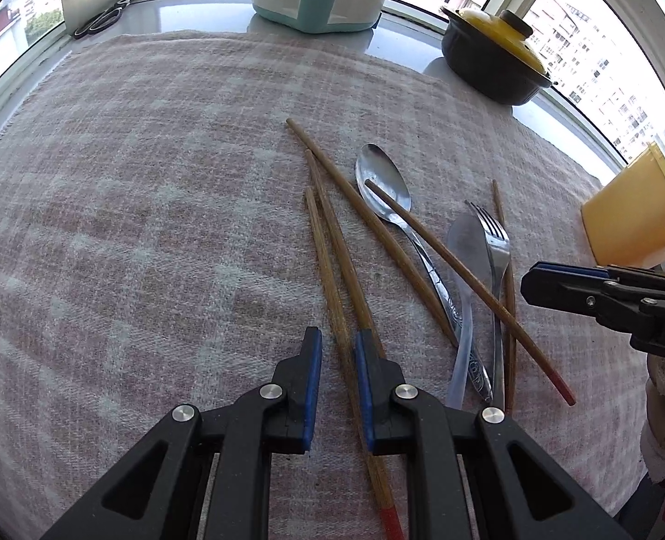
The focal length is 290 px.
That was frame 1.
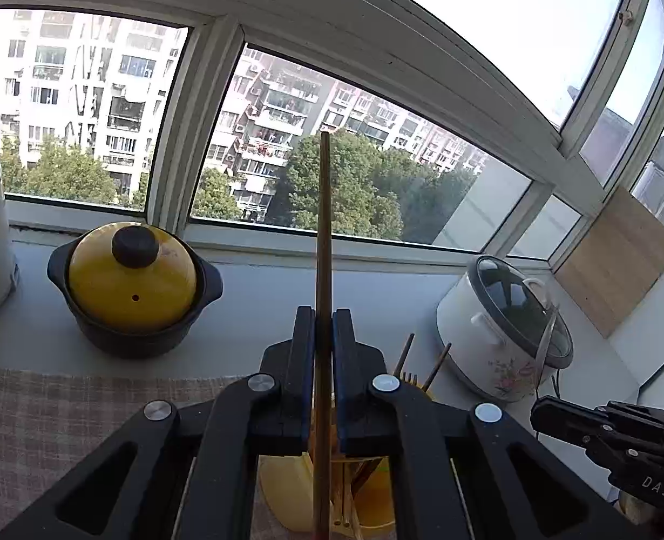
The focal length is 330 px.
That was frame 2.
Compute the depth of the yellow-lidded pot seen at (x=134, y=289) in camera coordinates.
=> 276 mm
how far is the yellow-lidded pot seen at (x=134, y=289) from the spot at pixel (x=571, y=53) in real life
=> 997 mm
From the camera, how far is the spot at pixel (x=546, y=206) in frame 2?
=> 977 mm
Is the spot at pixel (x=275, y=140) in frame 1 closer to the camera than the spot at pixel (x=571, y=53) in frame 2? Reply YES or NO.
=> YES
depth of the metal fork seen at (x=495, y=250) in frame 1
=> 155 mm
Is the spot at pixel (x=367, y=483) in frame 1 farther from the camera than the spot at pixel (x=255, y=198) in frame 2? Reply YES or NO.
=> NO
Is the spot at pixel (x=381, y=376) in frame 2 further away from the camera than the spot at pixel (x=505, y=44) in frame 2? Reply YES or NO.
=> NO
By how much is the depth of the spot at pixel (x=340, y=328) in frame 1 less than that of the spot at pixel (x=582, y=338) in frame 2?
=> 846 mm
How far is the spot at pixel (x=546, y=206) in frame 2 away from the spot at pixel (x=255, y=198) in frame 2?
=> 991 mm
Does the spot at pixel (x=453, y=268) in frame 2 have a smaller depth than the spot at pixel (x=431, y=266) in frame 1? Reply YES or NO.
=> NO
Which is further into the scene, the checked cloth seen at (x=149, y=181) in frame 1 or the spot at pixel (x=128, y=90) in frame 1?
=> the spot at pixel (x=128, y=90) in frame 1
